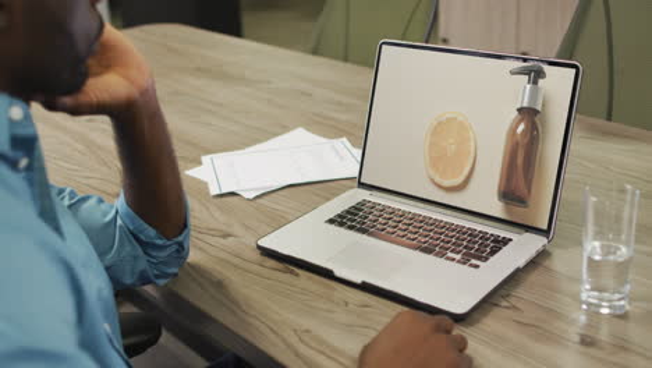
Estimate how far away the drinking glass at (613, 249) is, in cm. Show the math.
Edges: (612, 186), (605, 314)
True size ≈ 16.3 cm
Size in the image = √((612 - 605)² + (314 - 186)²) = 128 px
Focal length ≈ 720 px
Depth = focal length · true size / size in the image = 720 · 16.3 / 128 = 91.7 cm
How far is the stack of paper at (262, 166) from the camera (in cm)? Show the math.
Edges: (185, 173), (348, 140)
True size ≈ 31.8 cm
Size in the image = √((348 - 185)² + (173 - 140)²) = 166 px
Depth = focal length · true size / size in the image = 720 · 31.8 / 166 = 137.9 cm
